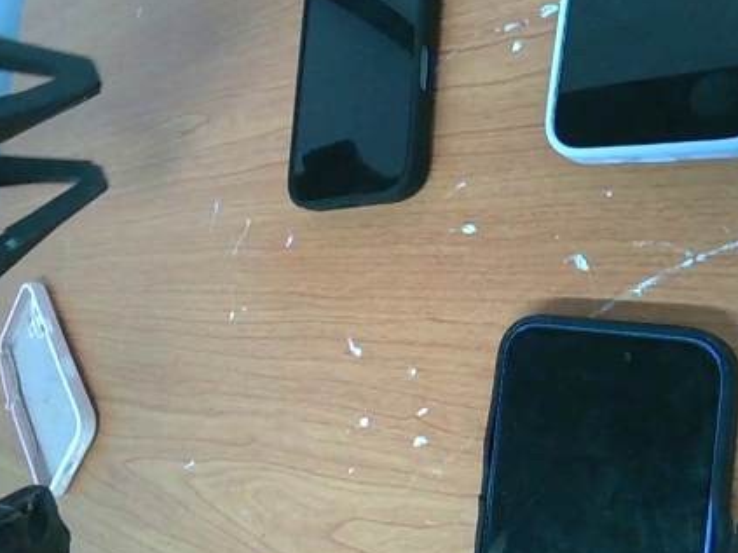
<question>Once the photo is flipped top to bottom, which side of the frame holds the dark case @ (609, 524), right or left?</question>
<answer>right</answer>
<question>To back away from the dark case @ (609, 524), should the gripper move toward the right or left side of the image?</question>
<answer>left</answer>
